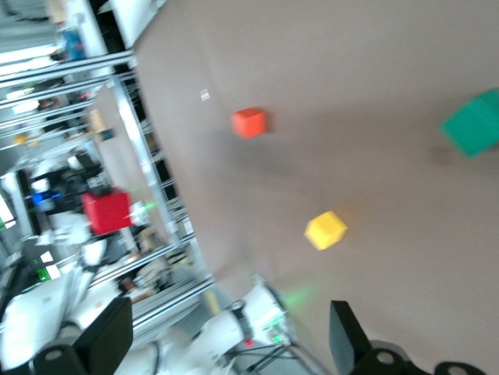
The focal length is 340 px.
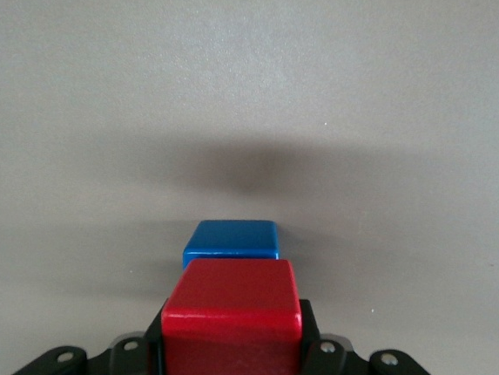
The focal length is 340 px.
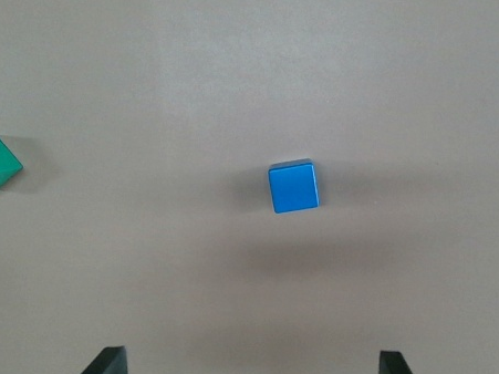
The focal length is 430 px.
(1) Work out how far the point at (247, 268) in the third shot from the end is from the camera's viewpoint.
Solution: 125.7 centimetres
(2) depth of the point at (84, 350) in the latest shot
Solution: 57.7 centimetres
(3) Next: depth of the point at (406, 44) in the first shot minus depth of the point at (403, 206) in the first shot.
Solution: -10.4 centimetres
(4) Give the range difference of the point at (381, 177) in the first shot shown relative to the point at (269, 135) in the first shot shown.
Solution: -24.0 centimetres
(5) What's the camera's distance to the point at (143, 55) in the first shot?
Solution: 136.6 centimetres
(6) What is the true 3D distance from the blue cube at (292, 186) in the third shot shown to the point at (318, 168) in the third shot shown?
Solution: 6.0 centimetres
